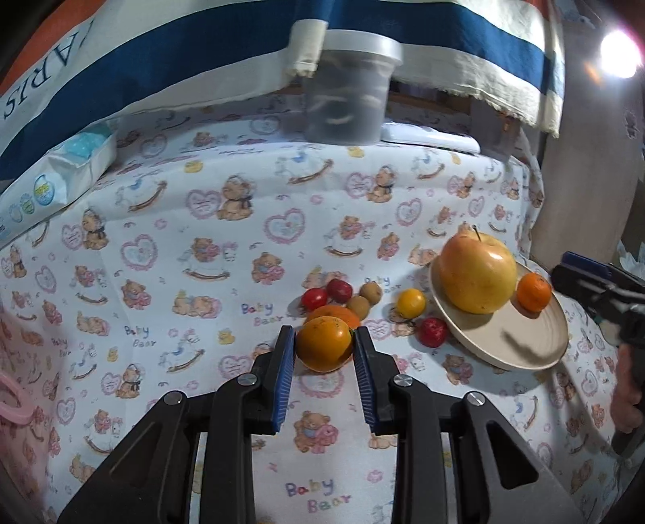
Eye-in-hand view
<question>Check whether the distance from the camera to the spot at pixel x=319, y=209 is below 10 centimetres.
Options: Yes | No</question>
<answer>No</answer>
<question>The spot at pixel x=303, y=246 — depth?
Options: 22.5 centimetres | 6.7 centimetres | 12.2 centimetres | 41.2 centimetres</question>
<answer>22.5 centimetres</answer>
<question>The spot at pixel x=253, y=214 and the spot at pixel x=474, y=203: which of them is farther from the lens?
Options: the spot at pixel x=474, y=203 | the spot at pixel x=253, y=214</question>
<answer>the spot at pixel x=474, y=203</answer>
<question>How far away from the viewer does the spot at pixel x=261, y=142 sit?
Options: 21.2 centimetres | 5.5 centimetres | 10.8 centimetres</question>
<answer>21.2 centimetres</answer>
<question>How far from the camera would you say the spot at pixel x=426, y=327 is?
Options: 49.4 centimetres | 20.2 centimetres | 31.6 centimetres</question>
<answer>20.2 centimetres</answer>
